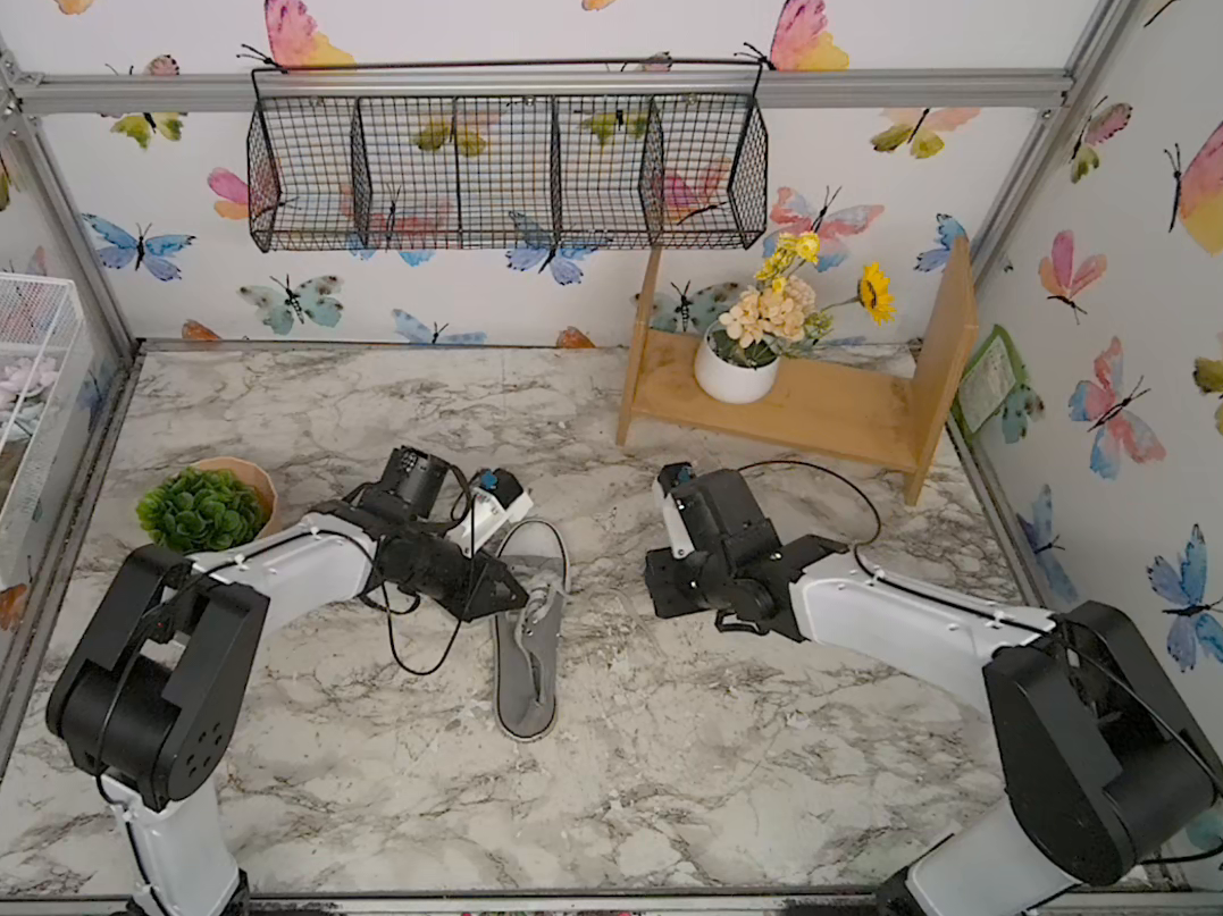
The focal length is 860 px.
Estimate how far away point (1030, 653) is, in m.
0.478
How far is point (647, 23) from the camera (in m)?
0.896
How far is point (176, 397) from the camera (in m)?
1.184
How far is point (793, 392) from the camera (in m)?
1.071
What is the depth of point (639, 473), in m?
1.094
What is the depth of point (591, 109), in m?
0.953
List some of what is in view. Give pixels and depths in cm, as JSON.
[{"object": "wooden shelf rack", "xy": [891, 410], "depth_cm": 106.5}, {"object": "flowers in white pot", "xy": [740, 356], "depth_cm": 102.1}]
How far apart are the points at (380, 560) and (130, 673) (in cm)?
24.2
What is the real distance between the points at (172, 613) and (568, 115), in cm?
68.9
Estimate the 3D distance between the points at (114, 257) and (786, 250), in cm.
86.1
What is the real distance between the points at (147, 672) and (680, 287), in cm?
88.8
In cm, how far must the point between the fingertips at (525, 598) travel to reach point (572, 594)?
8.9
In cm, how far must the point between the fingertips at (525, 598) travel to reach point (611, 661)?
12.3
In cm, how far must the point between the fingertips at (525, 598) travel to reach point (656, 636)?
16.5
